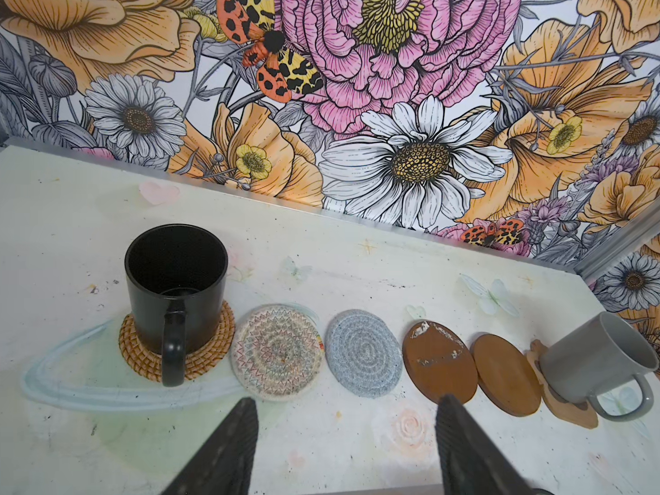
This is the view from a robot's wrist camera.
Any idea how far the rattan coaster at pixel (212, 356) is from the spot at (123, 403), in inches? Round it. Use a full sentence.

Measured point to point, the rattan coaster at pixel (212, 356) and the spot at (123, 403) are 3in apart.

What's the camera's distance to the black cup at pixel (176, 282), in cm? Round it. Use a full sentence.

The distance from the camera to the black cup at pixel (176, 282) is 34cm.

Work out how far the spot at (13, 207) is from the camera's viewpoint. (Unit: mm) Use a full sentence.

In this image, the depth of the spot at (13, 207) is roughly 379mm.

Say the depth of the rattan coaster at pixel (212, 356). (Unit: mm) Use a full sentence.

Along the camera's viewing axis, the rattan coaster at pixel (212, 356) is 328mm out.

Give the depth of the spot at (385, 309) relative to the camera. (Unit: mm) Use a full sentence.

From the viewpoint of this photo, the spot at (385, 309) is 450mm away.

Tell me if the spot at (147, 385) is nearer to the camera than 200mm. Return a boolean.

False

